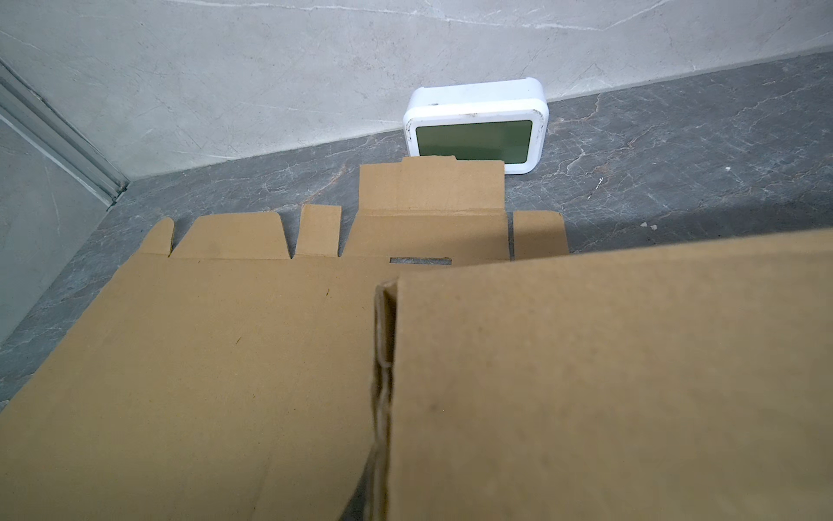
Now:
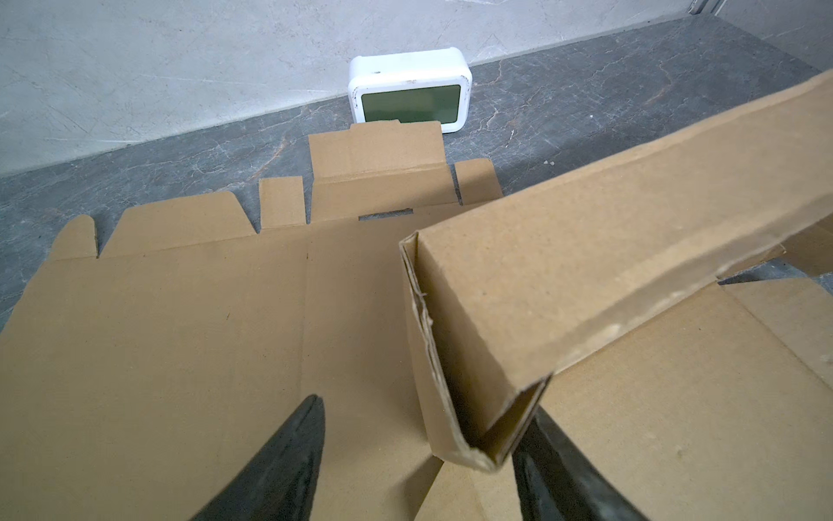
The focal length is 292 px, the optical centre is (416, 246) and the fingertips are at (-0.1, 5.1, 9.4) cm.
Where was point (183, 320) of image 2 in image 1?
[203, 333]
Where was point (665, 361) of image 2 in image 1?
out of view
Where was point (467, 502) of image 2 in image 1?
out of view
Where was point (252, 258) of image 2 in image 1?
[278, 283]
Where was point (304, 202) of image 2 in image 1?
[339, 233]
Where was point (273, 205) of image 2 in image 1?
[309, 232]
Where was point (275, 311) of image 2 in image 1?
[279, 347]
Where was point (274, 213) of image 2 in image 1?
[310, 241]
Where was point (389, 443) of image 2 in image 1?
out of view
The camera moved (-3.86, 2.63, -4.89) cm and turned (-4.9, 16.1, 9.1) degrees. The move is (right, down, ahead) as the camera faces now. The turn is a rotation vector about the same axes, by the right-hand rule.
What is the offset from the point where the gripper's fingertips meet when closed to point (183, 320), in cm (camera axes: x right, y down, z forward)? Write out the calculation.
Same point in image 1: (203, 333)
Lens distortion: small
With the camera's turn undone = (203, 333) rotated by (4.9, -16.1, -9.1) degrees = (73, 376)
Disparity in x = 73 - 183 = -110 px
Pixels from centre = 73 - 416 = -343 px
Depth = (focal length * move right - pixels from centre * move ahead) / disparity = (292 * (-3.86) - (-343) * (-4.89)) / (-110) = (-1127.12 - 1677.27) / (-110) = -2804.39 / (-110) = 25.5 cm
Right of the camera ~ -20.4 cm
Down from the camera ~ 6.1 cm
Offset = (right, down, depth) - fingertips = (-20.4, 6.1, 25.5) - (-0.1, 5.1, 9.4) = (-20.3, 1.0, 16.1) cm
Between the fingers? no
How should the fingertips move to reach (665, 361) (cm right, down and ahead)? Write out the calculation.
Same point in image 1: out of view, so can't triangulate
Depth ~ 22.9 cm
Right of the camera ~ 19.6 cm
Down from the camera ~ 8.5 cm
Offset = (right, down, depth) - fingertips = (19.6, 8.5, 22.9) - (-0.1, 5.1, 9.4) = (19.7, 3.4, 13.5) cm
Between the fingers? no
